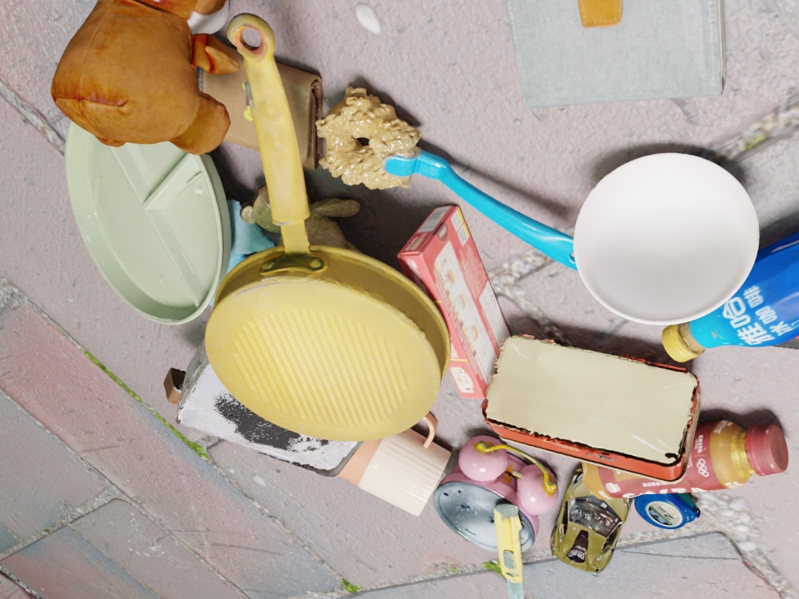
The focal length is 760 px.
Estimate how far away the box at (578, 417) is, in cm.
63.3
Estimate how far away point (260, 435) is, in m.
0.720
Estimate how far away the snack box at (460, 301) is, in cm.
64.5
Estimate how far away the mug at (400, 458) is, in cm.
83.3
